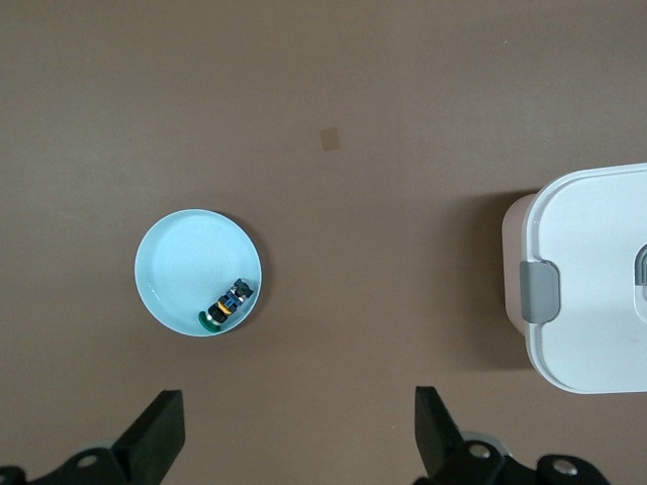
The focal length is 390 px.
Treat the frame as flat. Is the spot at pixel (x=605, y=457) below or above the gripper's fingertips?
below
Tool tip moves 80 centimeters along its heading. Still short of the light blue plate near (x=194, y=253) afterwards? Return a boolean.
false
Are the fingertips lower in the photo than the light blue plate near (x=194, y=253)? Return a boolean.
true
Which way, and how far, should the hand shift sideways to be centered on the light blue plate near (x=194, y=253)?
0.182 meters left
